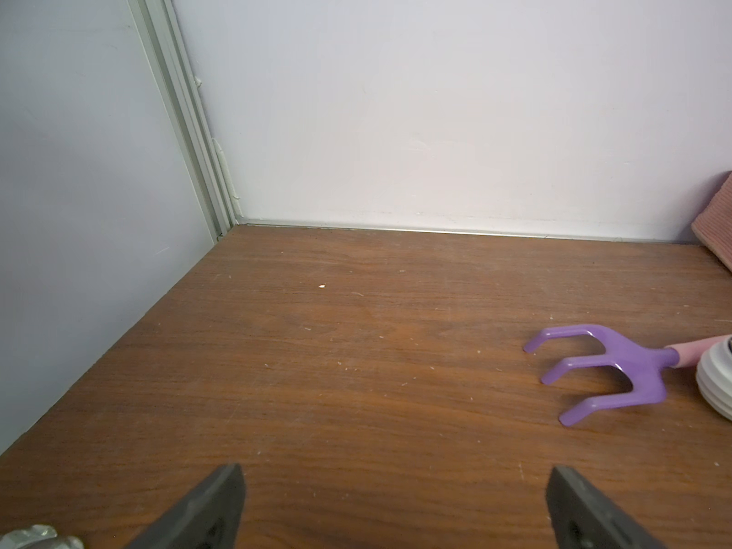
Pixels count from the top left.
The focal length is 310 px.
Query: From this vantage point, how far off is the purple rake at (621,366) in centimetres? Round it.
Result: 23
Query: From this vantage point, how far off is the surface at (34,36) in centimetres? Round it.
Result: 29
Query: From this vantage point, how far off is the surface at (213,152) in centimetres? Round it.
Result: 50
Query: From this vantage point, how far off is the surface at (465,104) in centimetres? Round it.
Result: 42
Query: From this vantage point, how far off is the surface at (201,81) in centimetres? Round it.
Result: 46
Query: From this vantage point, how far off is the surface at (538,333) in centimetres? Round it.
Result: 30
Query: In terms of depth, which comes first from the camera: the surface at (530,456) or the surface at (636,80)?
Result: surface at (530,456)
